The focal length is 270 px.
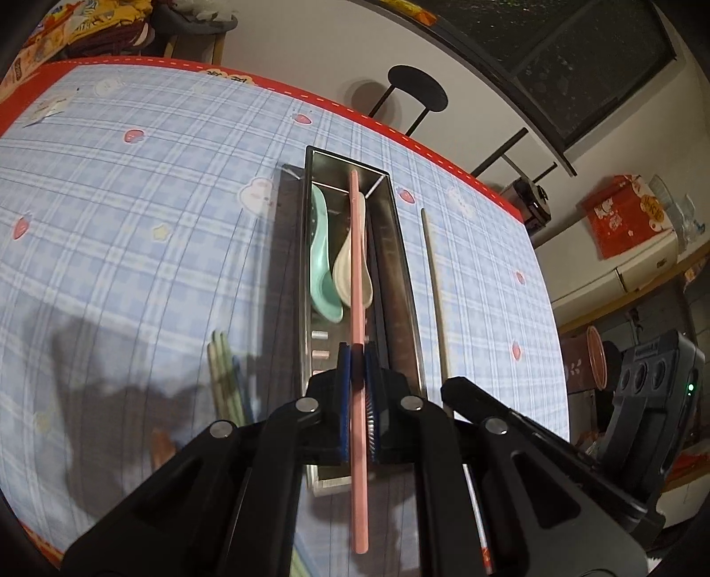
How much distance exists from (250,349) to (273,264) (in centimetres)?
7.4

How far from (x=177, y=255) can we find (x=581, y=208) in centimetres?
213.3

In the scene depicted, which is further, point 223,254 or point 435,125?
point 435,125

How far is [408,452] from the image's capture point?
6.5 centimetres

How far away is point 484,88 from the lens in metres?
0.874

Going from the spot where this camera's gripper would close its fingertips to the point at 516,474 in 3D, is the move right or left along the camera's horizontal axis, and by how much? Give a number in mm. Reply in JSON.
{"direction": "right", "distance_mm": 40}

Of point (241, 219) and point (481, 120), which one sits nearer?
point (241, 219)

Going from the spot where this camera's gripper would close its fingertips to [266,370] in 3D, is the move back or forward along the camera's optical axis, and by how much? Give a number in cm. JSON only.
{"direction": "forward", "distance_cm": 5.0}

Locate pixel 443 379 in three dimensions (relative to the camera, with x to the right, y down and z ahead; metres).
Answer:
(0.085, 0.092, 0.245)

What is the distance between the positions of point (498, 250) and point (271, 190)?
14.79 inches

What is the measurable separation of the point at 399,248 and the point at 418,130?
3.797 ft

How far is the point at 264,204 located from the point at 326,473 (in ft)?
0.738

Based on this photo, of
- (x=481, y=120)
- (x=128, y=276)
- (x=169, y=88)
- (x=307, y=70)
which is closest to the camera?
(x=128, y=276)

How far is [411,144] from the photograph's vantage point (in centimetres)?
43.7

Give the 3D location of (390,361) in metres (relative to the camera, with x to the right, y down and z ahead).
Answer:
(0.030, 0.064, 0.224)

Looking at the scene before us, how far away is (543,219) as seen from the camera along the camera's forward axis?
104.2 cm

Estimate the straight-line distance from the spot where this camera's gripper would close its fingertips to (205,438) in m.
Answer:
0.083

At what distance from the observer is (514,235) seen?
0.503 meters

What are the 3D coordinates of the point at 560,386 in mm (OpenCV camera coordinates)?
(379, 188, 374)

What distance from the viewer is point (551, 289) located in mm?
1464

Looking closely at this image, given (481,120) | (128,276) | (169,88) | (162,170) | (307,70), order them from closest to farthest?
(128,276)
(162,170)
(169,88)
(307,70)
(481,120)

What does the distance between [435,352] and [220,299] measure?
20.4 centimetres

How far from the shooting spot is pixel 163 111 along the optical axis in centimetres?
21.7

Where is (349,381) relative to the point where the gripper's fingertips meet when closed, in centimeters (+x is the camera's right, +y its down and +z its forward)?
(-0.2, 0.0, -3.7)

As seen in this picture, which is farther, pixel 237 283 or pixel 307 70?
pixel 307 70

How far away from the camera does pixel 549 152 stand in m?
1.093

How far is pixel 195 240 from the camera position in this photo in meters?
0.191
